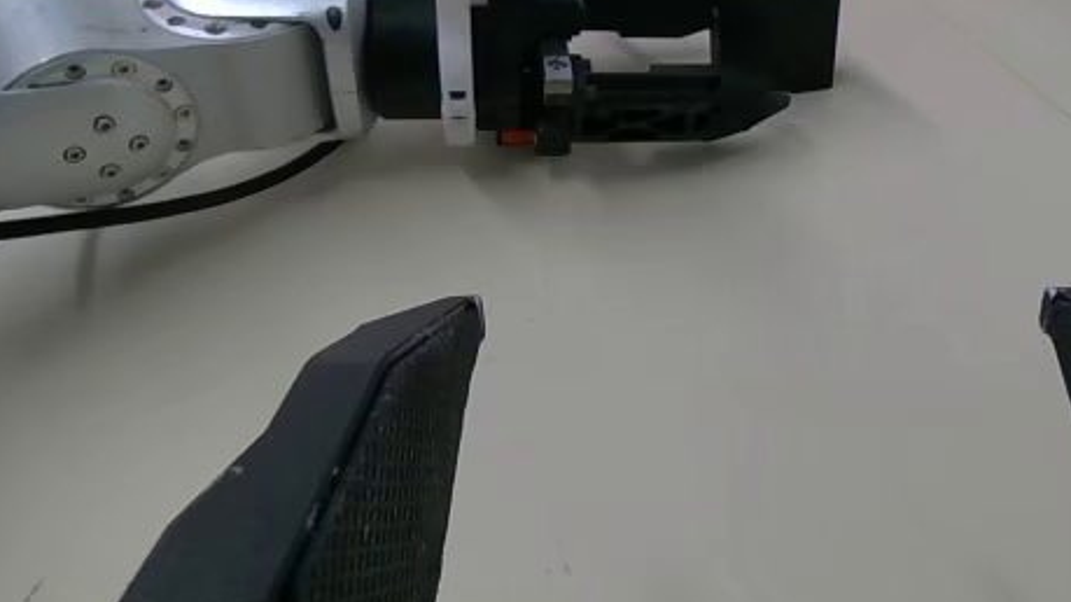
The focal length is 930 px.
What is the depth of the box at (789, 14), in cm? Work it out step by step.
Physical size: about 4.5 cm
Endpoints: (715, 14), (838, 14)
Size in the image = 838 - 715 = 123 px
Distance = focal length * physical size / size in the image = 930 * 4.5 / 123 = 34.0 cm
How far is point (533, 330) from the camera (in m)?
0.262
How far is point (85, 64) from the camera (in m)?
0.251
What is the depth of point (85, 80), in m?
0.252
